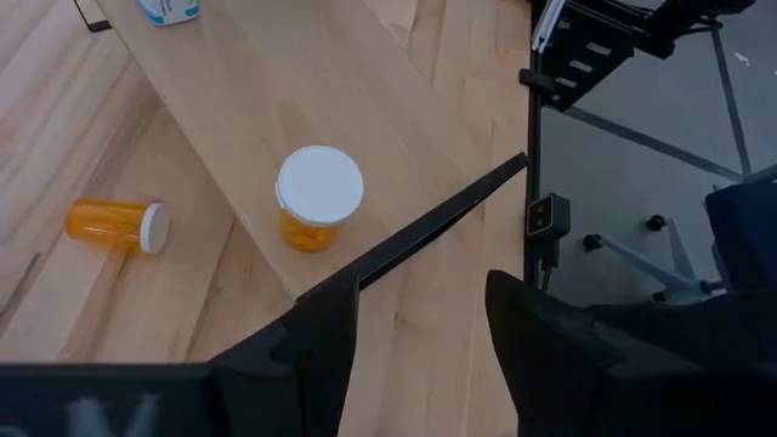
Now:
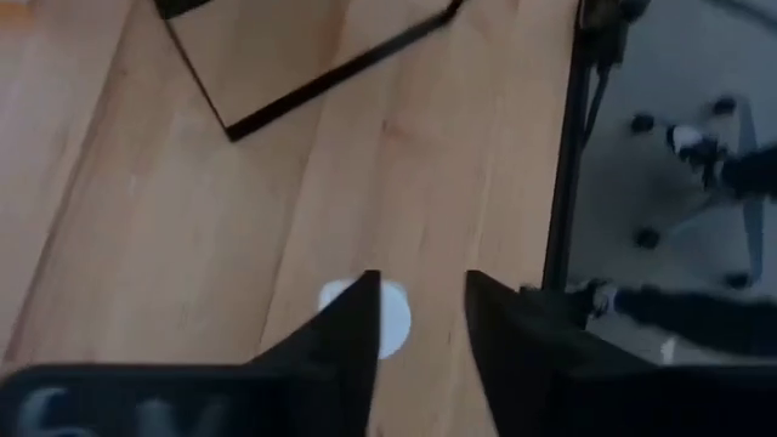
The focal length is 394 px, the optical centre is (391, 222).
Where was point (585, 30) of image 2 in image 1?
[531, 237]
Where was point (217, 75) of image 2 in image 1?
[282, 288]
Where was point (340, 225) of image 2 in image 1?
[368, 396]
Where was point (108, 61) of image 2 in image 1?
[208, 283]
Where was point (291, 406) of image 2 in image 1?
on the gripper
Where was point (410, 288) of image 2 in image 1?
out of view
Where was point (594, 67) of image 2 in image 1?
[540, 263]
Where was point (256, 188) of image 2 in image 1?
hidden
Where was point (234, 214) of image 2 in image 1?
hidden
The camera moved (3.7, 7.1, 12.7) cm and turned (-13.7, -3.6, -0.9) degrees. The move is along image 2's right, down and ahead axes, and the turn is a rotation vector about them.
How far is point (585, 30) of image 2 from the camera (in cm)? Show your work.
Same point in image 1: (531, 237)
Lens distortion: small
Without the rotation = (531, 237) rotated by (13.7, 3.6, 0.9) degrees = (563, 143)
Disparity in y = 143 − 30 = 113 px
Pixels from centre = 143 − 222 = -79 px
Depth = (focal length × move down − pixels from centre × move ahead) ÷ disparity = (394 × 7.1 − (-79) × 12.7) ÷ 113 = (2797.4 − (-1003.3)) ÷ 113 = 3800.7 ÷ 113 = 33.6 cm
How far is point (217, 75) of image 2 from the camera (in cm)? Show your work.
Same point in image 1: (282, 288)
Lens distortion: small
Without the rotation = (282, 288) rotated by (13.7, 3.6, 0.9) degrees = (309, 191)
Disparity in y = 191 − 75 = 116 px
Pixels from centre = 191 − 222 = -31 px
Depth = (focal length × move down − pixels from centre × move ahead) ÷ disparity = (394 × 7.1 − (-31) × 12.7) ÷ 116 = (2797.4 − (-393.7)) ÷ 116 = 3191.1 ÷ 116 = 27.5 cm
